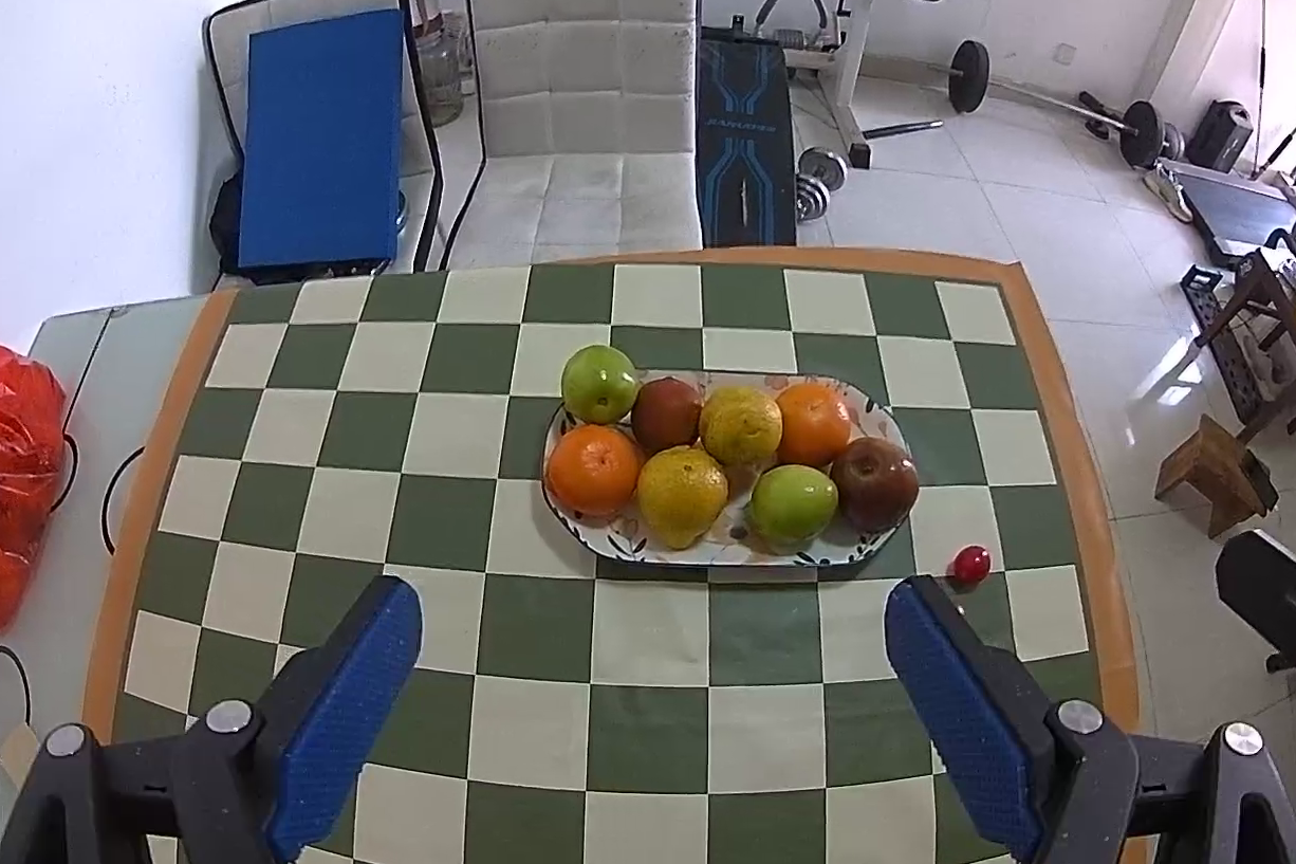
the orange at (594, 462) real width = 2.4 in.
width across the green fruit at (600, 385) = 2.1 in.
measured distance the oval floral plate at (618, 538) to the orange at (594, 462) = 2.4 in.
